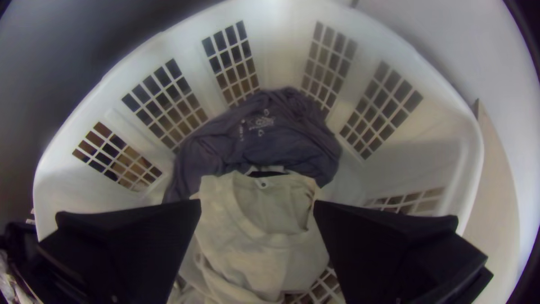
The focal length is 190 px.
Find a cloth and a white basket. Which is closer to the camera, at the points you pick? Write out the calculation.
Cloth: at (273, 132), depth ≈ 39.6 cm
White basket: at (409, 172), depth ≈ 24.4 cm
Compare the depths: 24.4 < 39.6
Answer: white basket
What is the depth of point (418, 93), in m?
0.181
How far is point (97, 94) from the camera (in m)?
0.194
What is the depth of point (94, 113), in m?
0.204
